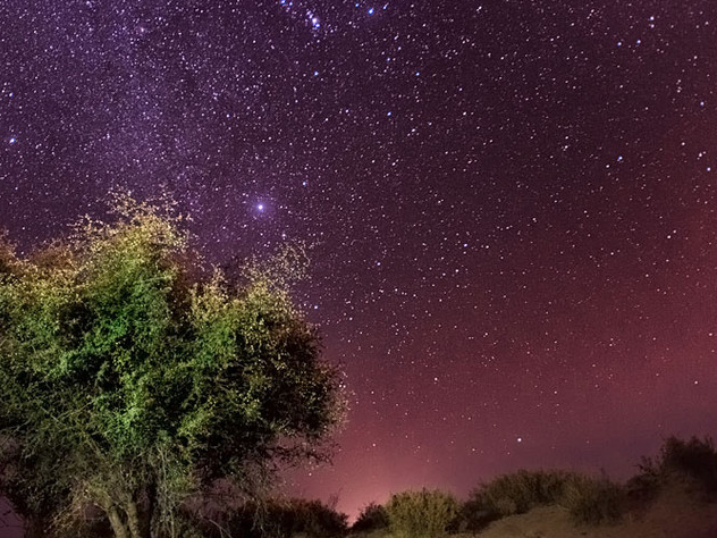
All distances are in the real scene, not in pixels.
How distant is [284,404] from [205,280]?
123 inches

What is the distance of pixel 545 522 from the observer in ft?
55.5

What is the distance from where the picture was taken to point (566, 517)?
16945 millimetres

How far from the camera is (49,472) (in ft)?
42.3

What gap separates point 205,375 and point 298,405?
298 centimetres

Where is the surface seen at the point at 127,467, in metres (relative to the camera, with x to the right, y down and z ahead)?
(-4.34, 3.72, 12.65)

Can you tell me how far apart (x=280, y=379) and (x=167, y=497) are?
3107 millimetres

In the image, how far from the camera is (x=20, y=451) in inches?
539

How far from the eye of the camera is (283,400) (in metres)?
14.3

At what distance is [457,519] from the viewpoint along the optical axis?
17.5 metres

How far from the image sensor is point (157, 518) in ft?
47.5

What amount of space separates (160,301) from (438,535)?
25.4 ft

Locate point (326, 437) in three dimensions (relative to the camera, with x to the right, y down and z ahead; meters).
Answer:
(-0.75, 3.84, 15.57)

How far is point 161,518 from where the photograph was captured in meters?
12.8

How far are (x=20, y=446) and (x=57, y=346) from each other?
11.3 feet

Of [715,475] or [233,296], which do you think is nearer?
[233,296]

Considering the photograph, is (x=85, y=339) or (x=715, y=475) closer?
(x=85, y=339)

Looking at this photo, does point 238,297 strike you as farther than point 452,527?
No

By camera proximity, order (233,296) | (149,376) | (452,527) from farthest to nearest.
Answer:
(452,527) > (233,296) > (149,376)

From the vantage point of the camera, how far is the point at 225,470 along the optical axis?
44.8 feet

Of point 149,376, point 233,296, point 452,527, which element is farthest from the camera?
point 452,527

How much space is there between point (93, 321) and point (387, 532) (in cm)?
983

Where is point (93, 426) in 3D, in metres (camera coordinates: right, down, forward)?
(-4.69, 2.79, 11.87)
